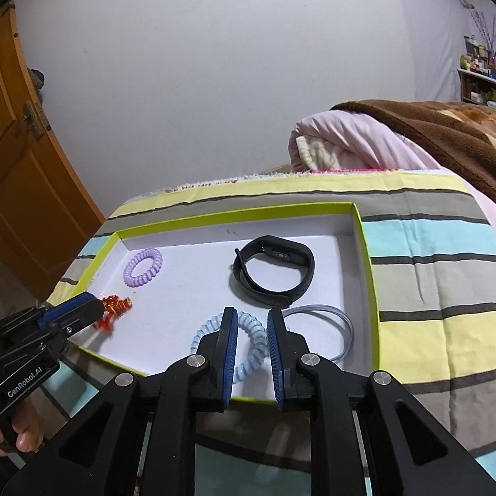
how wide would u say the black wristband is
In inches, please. 2.5 in.
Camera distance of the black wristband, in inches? 7.2 in.
